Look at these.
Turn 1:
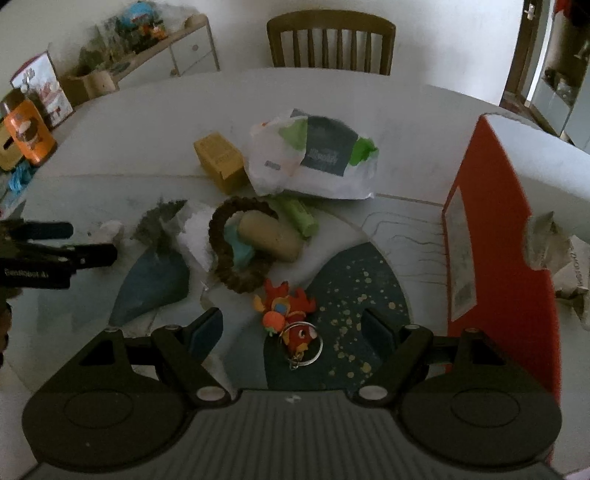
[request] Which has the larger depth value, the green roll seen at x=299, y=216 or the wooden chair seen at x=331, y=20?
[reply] The wooden chair, it's more distant.
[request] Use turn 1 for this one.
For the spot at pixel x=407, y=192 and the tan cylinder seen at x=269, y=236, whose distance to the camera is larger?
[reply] The spot at pixel x=407, y=192 is further away.
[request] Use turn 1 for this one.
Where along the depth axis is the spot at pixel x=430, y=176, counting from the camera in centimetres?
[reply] 25.6 cm or so.
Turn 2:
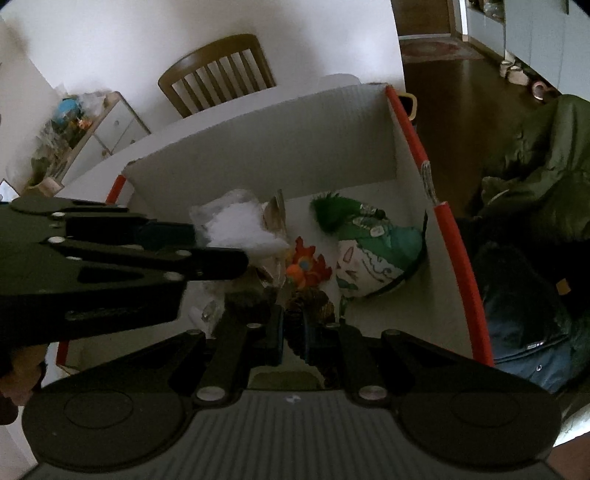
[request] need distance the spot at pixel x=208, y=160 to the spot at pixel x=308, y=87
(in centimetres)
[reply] I get 27.4 cm.
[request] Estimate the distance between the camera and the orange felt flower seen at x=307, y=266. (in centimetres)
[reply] Depth: 23.1 cm.
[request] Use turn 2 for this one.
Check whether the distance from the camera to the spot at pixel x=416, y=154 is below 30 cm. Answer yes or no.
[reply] Yes.
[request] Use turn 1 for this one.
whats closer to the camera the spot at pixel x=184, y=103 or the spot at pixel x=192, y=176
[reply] The spot at pixel x=192, y=176 is nearer.
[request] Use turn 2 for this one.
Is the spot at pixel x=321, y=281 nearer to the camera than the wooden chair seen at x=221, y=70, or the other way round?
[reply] The spot at pixel x=321, y=281 is closer to the camera.
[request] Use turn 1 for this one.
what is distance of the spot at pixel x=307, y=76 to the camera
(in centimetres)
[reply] Approximately 41.0 cm.
